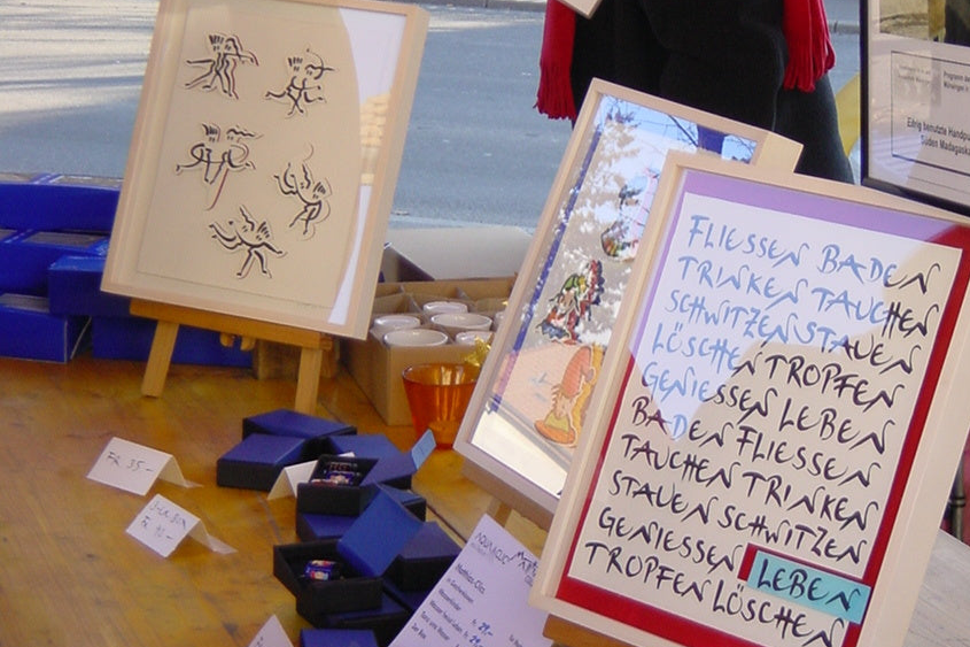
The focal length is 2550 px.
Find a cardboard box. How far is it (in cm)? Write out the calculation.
Location: (395, 360)
Edge pixels: (365, 392), (468, 278)
Span in the image = sqrt((468 - 365)**2 + (392 - 278)**2) = 154 px
Actual span ~ 17.1 cm
Depth = focal length * actual span / span in the image = 2550 * 17.1 / 154 = 283.1 cm
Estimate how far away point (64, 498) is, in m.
2.517
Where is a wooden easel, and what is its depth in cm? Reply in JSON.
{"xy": [237, 326], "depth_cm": 286.6}
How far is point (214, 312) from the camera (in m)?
2.869
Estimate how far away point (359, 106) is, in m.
2.866
